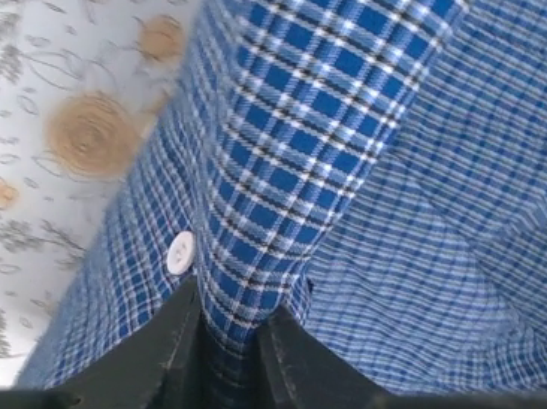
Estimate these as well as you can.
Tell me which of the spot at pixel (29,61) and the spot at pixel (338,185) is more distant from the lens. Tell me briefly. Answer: It would be the spot at pixel (29,61).
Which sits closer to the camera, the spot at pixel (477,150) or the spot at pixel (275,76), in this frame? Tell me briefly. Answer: the spot at pixel (275,76)
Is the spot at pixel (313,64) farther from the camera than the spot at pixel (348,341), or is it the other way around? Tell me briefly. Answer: That's the spot at pixel (348,341).
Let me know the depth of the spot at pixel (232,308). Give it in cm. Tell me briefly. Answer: About 11.5 cm from the camera.
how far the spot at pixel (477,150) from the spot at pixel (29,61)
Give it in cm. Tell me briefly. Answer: Just about 20.7 cm.
